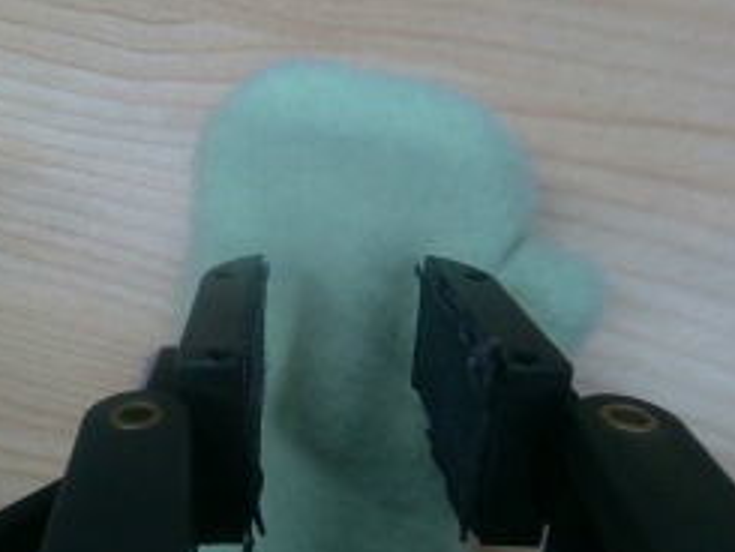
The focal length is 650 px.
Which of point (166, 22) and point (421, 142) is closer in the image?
point (421, 142)

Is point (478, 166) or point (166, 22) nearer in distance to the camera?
point (478, 166)

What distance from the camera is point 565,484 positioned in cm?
7.0

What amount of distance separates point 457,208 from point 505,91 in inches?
2.54

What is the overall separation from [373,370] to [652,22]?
0.119 metres

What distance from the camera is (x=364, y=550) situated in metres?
0.092

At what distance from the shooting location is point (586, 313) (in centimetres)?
12.7

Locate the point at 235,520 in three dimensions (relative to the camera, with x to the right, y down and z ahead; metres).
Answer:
(-0.015, 0.028, 0.073)

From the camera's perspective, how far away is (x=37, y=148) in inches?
6.15

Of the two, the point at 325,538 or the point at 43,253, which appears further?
the point at 43,253

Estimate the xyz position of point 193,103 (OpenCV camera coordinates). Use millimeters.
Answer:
(-44, -44, 161)

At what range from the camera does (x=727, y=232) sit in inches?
5.78

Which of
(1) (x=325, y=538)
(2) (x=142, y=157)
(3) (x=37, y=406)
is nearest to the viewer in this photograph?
(1) (x=325, y=538)

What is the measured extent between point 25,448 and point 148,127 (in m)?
0.081

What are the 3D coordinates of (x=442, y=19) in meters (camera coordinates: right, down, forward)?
(0.018, -0.065, 0.170)

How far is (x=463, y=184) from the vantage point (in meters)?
0.108

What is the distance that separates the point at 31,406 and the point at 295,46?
4.26 inches

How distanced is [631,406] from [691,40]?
0.408ft

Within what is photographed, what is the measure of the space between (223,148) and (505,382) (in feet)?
0.242

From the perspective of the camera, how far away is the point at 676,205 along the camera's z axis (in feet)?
0.490

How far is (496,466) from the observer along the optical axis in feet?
0.243

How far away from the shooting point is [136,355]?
0.446ft

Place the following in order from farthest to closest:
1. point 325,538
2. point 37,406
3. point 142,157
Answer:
point 142,157 > point 37,406 > point 325,538
